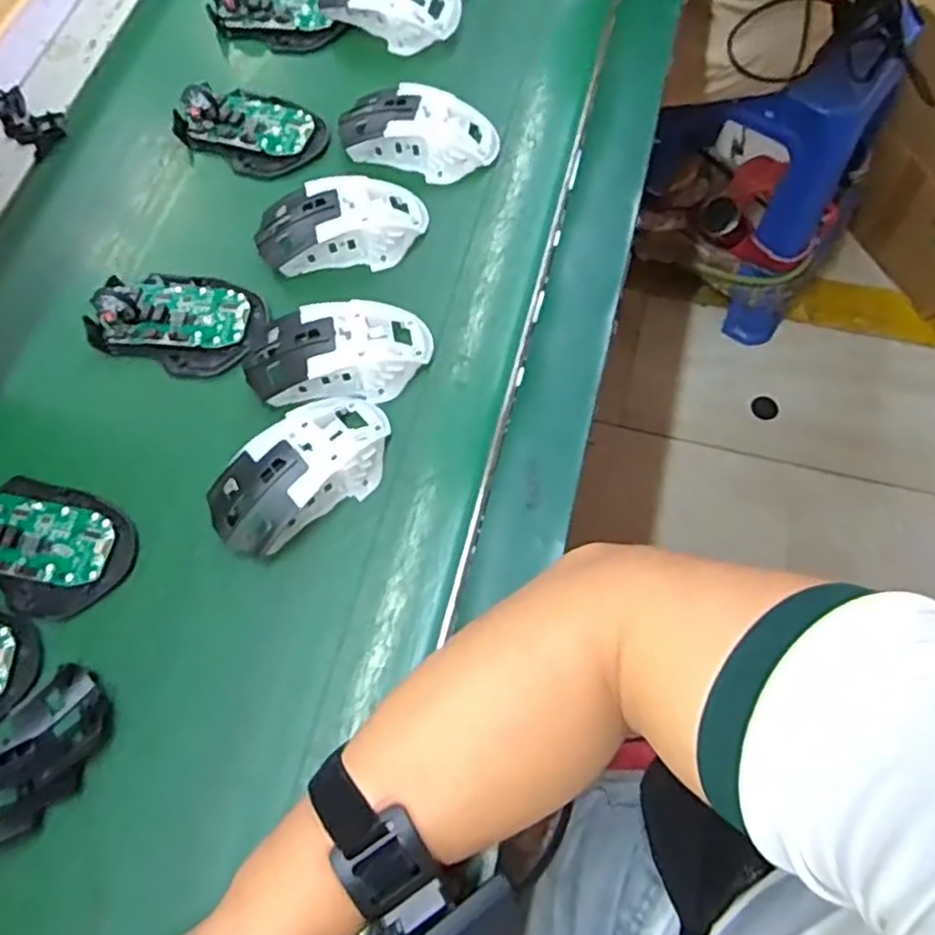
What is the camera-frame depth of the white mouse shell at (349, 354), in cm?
45.9
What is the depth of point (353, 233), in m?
0.481
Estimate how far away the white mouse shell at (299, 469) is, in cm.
42.7
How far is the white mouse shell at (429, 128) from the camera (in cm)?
53.0
